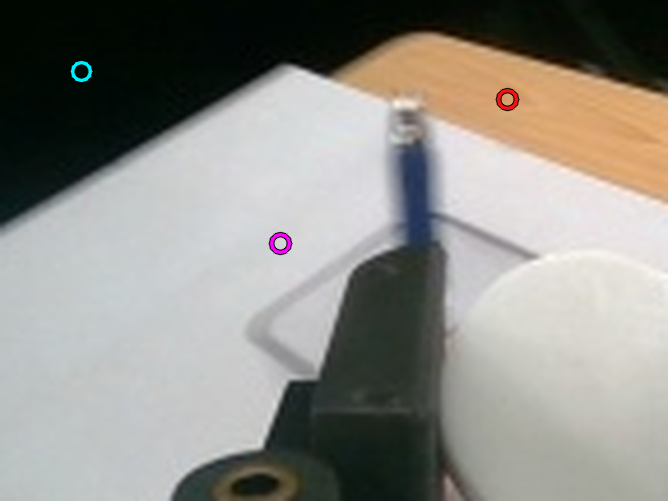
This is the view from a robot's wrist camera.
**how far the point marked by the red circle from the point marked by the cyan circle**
53.6cm.

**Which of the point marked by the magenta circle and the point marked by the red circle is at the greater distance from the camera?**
The point marked by the red circle.

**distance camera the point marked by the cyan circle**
98.8cm.

